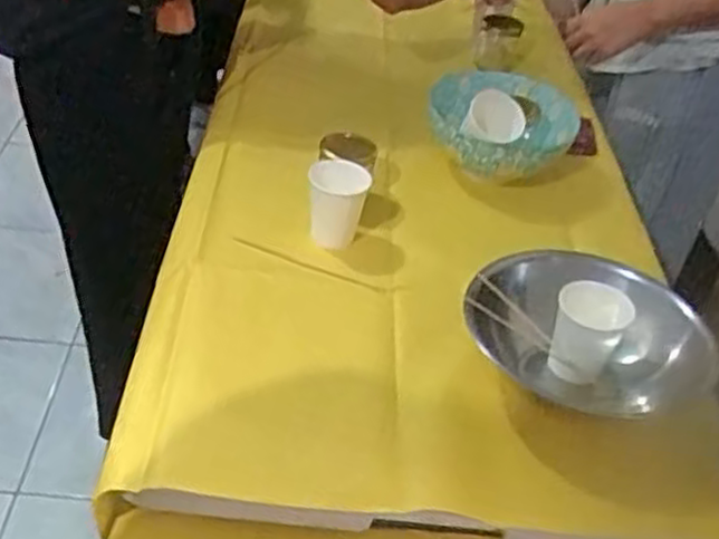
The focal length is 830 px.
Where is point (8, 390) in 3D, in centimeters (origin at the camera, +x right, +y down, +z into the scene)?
(-73.2, 25.1, 167.5)

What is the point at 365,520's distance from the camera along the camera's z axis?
2.354 feet

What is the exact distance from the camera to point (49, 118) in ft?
3.877

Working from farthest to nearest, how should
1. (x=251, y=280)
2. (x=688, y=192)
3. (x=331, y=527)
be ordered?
1. (x=688, y=192)
2. (x=251, y=280)
3. (x=331, y=527)

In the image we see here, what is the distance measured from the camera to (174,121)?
1.147 metres

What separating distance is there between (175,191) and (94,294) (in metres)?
0.250

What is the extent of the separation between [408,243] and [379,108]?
27.0cm

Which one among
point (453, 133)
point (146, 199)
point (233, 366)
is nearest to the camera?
point (233, 366)

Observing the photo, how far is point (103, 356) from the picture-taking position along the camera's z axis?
1.303m

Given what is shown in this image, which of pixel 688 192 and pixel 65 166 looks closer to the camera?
pixel 65 166

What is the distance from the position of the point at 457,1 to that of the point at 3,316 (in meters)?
1.158

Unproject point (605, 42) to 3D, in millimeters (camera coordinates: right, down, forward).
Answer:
(369, -342, 1295)

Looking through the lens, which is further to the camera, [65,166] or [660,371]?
[65,166]

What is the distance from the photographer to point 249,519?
0.732 meters

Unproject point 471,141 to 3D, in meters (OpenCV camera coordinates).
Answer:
(0.137, -0.159, 1.050)

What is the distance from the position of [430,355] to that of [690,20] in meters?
0.728

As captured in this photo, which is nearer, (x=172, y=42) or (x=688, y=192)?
(x=172, y=42)

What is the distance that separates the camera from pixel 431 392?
0.828m

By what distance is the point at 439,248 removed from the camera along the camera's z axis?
0.989 meters

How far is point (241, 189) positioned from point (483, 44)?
23.04 inches

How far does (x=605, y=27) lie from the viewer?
4.154ft

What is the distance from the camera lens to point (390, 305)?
935 mm

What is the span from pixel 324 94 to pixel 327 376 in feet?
1.839
